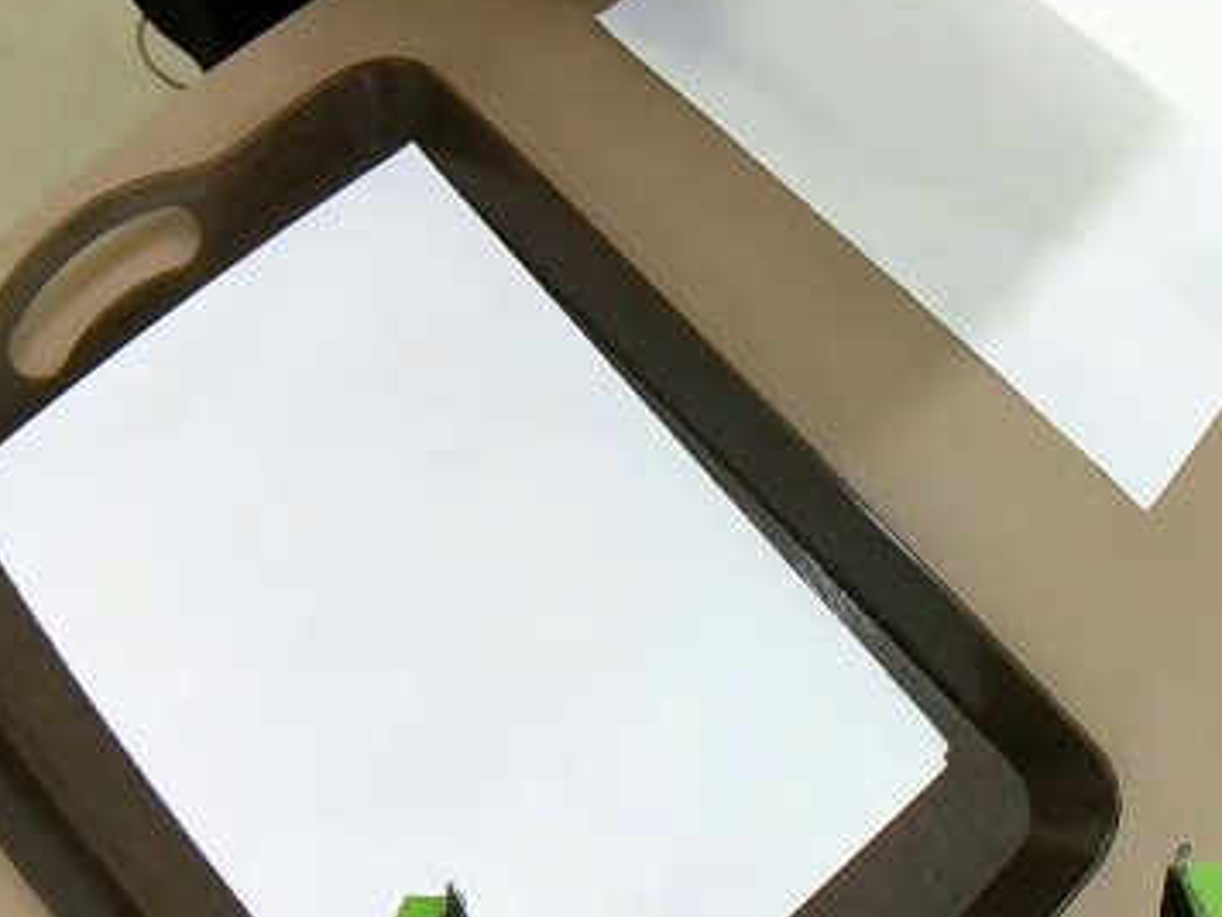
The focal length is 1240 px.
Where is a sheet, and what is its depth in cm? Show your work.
Position in the image: (417, 616)
Edges: (206, 850), (670, 437)
Size in pixels = √((670 − 206)² + (850 − 437)²) = 621 px
Actual size ≈ 21.3 cm
Depth = focal length × actual size ÷ size in pixels = 1240 × 21.3 ÷ 621 = 42.5 cm
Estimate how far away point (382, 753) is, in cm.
38.9
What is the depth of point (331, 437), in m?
0.408
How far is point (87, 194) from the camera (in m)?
0.404
